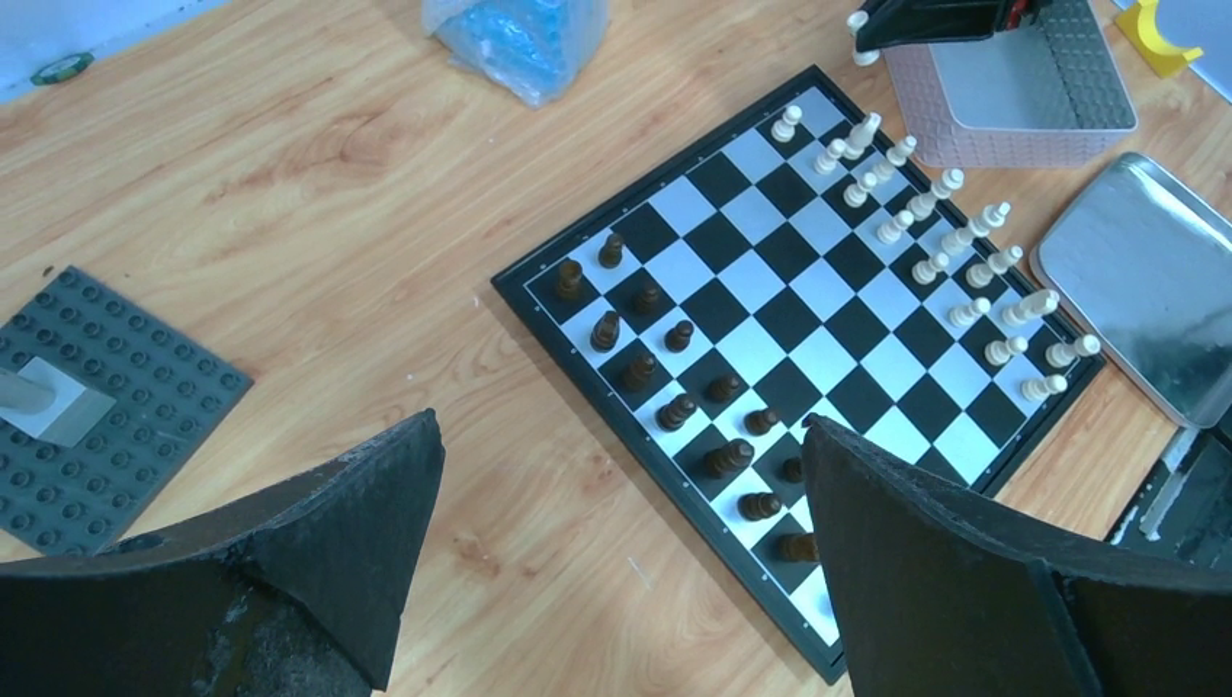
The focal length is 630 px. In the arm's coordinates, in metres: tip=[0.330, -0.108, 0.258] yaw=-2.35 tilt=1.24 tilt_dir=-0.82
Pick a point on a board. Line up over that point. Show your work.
Board: at (767, 262)
Going straight down, the gripper lands at: (571, 520)
Offset right in the image ~ 0.128 m
Offset up in the image ~ 0.173 m
Image right, in the arm's axes = (cos(yaw), sin(yaw)) = (cos(-2.35), sin(-2.35)) = (-0.703, -0.711)
Image up, in the arm's axes = (-sin(yaw), cos(yaw)) = (0.711, -0.703)
Move = offset right * image right + offset up * image up = 0.128 * (-0.703, -0.711) + 0.173 * (0.711, -0.703) = (0.033, -0.213) m
Goal = tip + move = (0.330, -0.108) + (0.033, -0.213) = (0.363, -0.321) m
Length of the move = sqrt(0.033**2 + (-0.213)**2) = 0.216 m
Lined up already (within 0.02 m)? 0.216 >= 0.02, so no
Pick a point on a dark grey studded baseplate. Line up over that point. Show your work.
Dark grey studded baseplate: at (79, 490)
Going straight down, the gripper lands at: (571, 520)
Offset right in the image ~ -0.267 m
Offset up in the image ~ 0.008 m
Image right, in the arm's axes = (cos(yaw), sin(yaw)) = (cos(-2.35), sin(-2.35)) = (-0.703, -0.711)
Image up, in the arm's axes = (-sin(yaw), cos(yaw)) = (0.711, -0.703)
Move = offset right * image right + offset up * image up = -0.267 * (-0.703, -0.711) + 0.008 * (0.711, -0.703) = (0.193, 0.184) m
Goal = tip + move = (0.330, -0.108) + (0.193, 0.184) = (0.523, 0.076) m
Length of the move = sqrt(0.193**2 + 0.184**2) = 0.267 m
Lined up already (within 0.02 m)? 0.267 >= 0.02, so no
